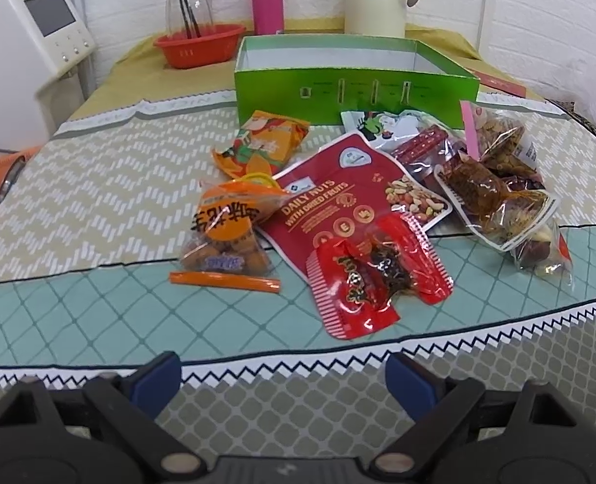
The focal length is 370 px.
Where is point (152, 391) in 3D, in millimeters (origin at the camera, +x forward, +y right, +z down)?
(104, -47, 48)

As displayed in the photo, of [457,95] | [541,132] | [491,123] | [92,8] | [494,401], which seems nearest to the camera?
[494,401]

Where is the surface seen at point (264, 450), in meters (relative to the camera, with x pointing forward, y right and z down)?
(0.151, -0.015, 0.098)

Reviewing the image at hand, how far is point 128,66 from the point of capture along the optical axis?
67.9 cm

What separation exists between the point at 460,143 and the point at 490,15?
0.761 metres

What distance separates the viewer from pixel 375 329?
0.665 ft

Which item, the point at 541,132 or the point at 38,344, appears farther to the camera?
the point at 541,132

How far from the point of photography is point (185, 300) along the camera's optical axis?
0.219 meters

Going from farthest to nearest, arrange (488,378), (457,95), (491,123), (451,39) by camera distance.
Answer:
(451,39), (457,95), (491,123), (488,378)

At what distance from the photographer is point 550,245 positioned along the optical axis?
0.727ft

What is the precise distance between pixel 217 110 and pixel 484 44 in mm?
782

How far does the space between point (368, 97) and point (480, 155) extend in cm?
15.1

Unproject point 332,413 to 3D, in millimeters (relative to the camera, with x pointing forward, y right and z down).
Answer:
(164, 17, 83)

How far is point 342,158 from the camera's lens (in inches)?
11.98

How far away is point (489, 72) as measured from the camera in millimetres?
667

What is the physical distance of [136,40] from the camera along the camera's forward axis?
69.8 cm

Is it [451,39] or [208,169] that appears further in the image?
[451,39]

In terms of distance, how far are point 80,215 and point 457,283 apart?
1.035ft

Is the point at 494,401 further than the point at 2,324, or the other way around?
the point at 2,324

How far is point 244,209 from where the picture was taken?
8.65 inches

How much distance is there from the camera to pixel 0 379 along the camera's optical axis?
0.168m

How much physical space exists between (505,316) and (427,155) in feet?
0.507
